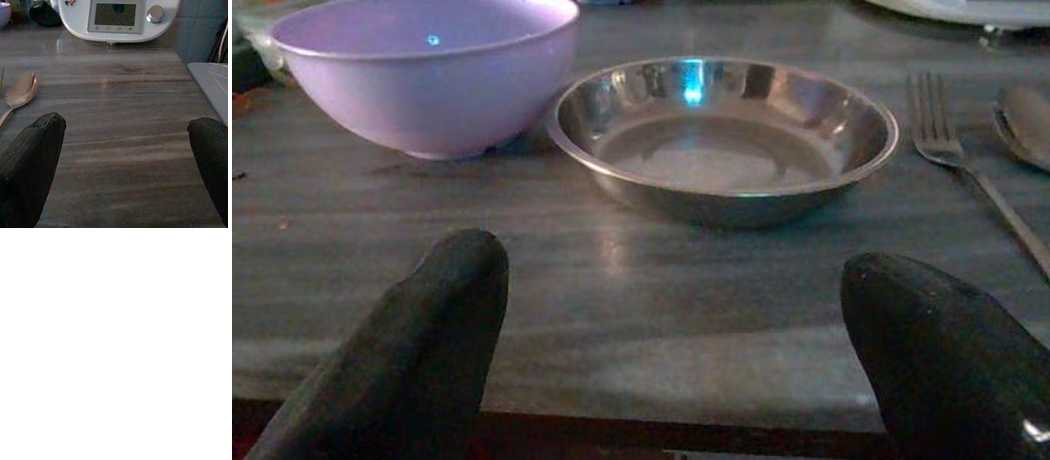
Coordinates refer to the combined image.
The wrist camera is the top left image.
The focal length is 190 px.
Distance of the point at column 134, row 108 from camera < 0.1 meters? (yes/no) No.
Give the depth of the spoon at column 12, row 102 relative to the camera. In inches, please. 8.7
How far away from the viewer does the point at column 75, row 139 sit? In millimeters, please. 180
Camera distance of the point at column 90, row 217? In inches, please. 4.9
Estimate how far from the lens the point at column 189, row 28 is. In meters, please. 0.667
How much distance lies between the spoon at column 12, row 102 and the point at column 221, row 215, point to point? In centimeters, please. 22.3
